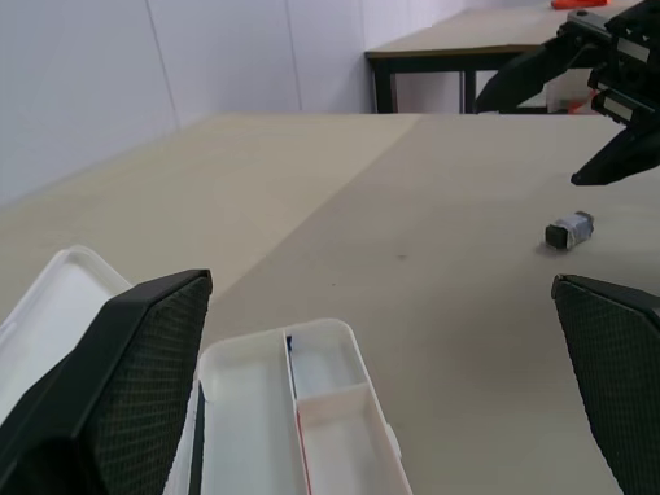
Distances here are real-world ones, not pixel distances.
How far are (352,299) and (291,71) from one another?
824 millimetres

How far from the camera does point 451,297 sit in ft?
1.125

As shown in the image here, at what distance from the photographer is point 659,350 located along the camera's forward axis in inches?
2.68

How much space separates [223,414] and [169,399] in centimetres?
20.2

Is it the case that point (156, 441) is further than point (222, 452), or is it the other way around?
point (222, 452)

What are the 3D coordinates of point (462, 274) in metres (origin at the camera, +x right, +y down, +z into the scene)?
(0.096, 0.019, 0.367)

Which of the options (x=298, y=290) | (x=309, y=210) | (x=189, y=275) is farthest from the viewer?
(x=309, y=210)

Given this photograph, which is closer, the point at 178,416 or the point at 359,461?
the point at 178,416

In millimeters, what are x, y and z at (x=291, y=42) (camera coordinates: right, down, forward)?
(-79, -422, 1057)

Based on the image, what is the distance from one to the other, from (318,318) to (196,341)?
0.244 meters

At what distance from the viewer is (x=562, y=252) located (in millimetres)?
374

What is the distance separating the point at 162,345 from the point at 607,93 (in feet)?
0.981

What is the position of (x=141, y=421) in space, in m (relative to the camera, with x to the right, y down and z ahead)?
(-0.026, 0.024, 0.070)

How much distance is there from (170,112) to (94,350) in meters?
0.860

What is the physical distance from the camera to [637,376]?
73 millimetres

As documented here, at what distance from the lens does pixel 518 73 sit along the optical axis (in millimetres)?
302

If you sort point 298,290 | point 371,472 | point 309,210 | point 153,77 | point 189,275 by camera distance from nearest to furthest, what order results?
point 189,275 → point 371,472 → point 298,290 → point 309,210 → point 153,77

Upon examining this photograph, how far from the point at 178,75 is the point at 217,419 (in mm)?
729

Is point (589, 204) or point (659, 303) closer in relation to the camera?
point (659, 303)

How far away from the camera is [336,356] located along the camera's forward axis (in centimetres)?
29.8

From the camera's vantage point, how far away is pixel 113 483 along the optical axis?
0.063m

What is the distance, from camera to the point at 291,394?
274mm

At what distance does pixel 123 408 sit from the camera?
6.6cm
